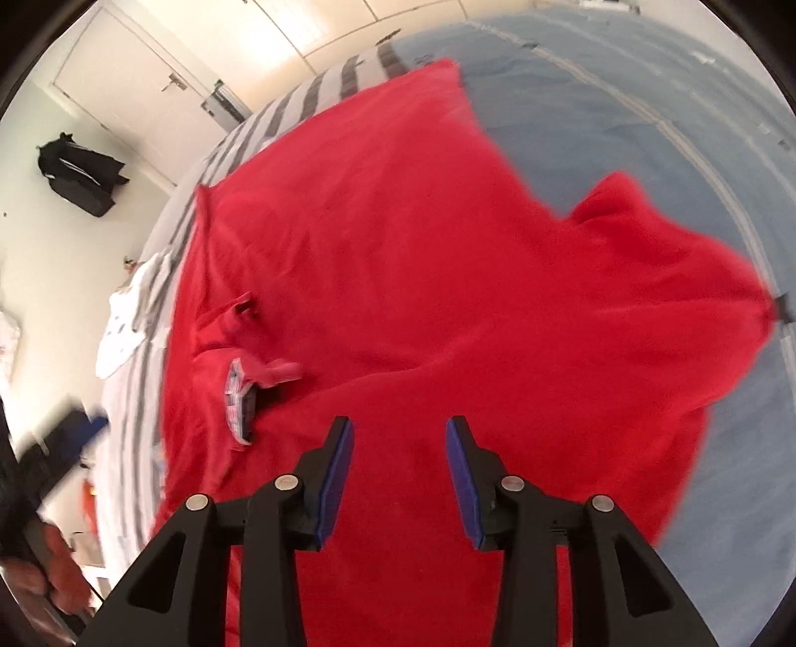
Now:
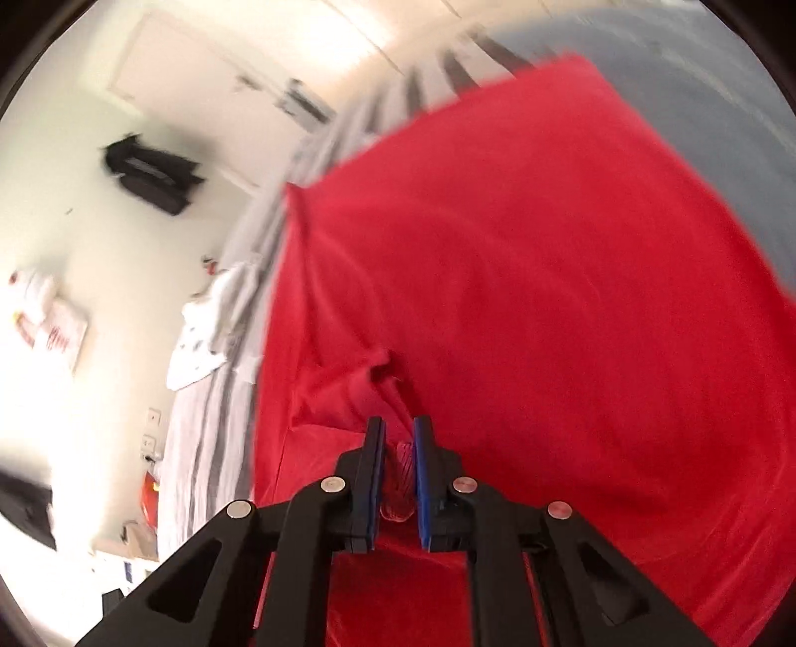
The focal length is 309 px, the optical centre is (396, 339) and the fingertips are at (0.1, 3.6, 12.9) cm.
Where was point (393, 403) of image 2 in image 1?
[249, 327]
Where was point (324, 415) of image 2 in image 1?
[211, 343]
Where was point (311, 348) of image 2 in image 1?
[202, 306]
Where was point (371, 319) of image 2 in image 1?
[244, 279]
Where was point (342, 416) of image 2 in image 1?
[221, 340]
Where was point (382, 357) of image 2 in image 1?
[244, 298]
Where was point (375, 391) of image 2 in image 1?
[239, 320]
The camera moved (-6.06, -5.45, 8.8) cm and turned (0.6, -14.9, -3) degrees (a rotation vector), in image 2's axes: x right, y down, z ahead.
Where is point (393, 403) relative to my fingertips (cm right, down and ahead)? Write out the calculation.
Match in image 1: (249, 327)
Lens distortion: small
Corrected for the turn = (249, 327) rotated by (-0.6, 14.9, 3) degrees = (339, 326)
Shift in y = 326 − 403 = -77 px
Pixels from centre = 326 − 339 = -13 px
Depth = (focal length × move down − pixels from centre × move ahead) ÷ shift = (309 × (-5.45) − (-13) × 8.8) ÷ (-77) = (-1684.05 − (-114.4)) ÷ (-77) = -1569.65 ÷ (-77) = 20.4 cm
Right of the camera = (x − centre x) × depth ÷ focal length = (393 − 396) × 20.4 ÷ 309 = -0.2 cm
Down from the camera = (y − centre y) × depth ÷ focal length = (403 − 339) × 20.4 ÷ 309 = 4.2 cm
From the fingertips = (right, down, depth) − fingertips = (-0.2, 4.2, 20.4) − (0.1, 3.6, 12.9) = (-0.3, 0.6, 7.5) cm
If I closed now, would that point be between the fingertips? no
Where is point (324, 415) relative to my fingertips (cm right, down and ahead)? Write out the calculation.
Match in image 1: (211, 343)
Lens distortion: significant, but it mostly cancels in the depth
Corrected for the turn = (211, 343) rotated by (-0.6, 14.9, 3) degrees = (307, 339)
Shift in y = 339 − 415 = -76 px
Pixels from centre = 339 − 339 = 0 px
Depth = (focal length × move down − pixels from centre × move ahead) ÷ shift = (309 × (-5.45) − 0 × 8.8) ÷ (-76) = (-1684.05 − 0) ÷ (-76) = -1684.05 ÷ (-76) = 22.2 cm
Right of the camera ≈ -5.4 cm
Down from the camera ≈ 5.6 cm
From the fingertips = (right, down, depth) − fingertips = (-5.4, 5.6, 22.2) − (0.1, 3.6, 12.9) = (-5.5, 2.0, 9.3) cm
If I closed now, would that point be between the fingertips? no
